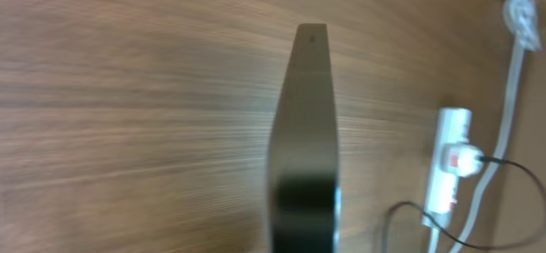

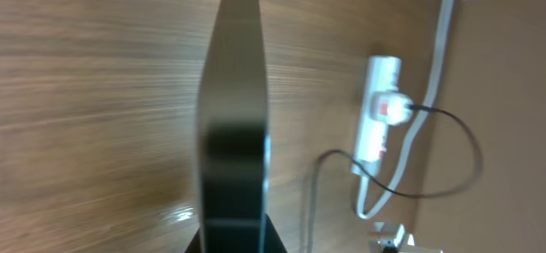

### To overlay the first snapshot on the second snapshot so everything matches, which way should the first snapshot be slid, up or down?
Up.

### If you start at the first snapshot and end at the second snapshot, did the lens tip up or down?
Down.

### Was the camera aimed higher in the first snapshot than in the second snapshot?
Yes.

